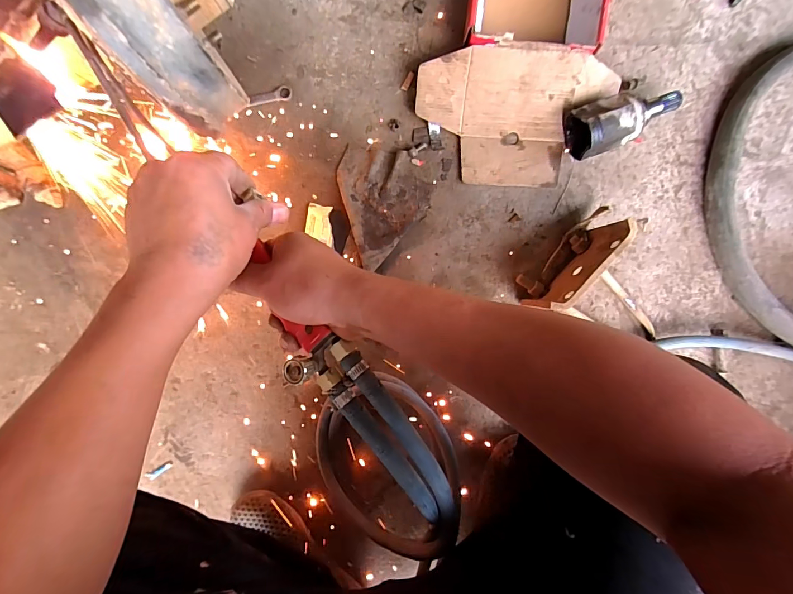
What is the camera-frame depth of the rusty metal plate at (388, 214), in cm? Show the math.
Edges: (374, 147), (374, 271)
Physical size parallel to the image plane ≈ 19.9 cm
Apparent size = 271 - 147 = 124 px
Focal length ≈ 380 px
Distance from the camera = focal length * physical size / apparent size = 380 * 19.9 / 124 = 61.0 cm
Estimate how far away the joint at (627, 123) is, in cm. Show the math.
Edges: (565, 138), (683, 99)
Physical size parallel to the image plane ≈ 18.7 cm
Apparent size = sqrt((683 - 565)^2 + (138 - 99)^2) = 124 px
Distance from the camera = focal length * physical size / apparent size = 380 * 18.7 / 124 = 57.3 cm
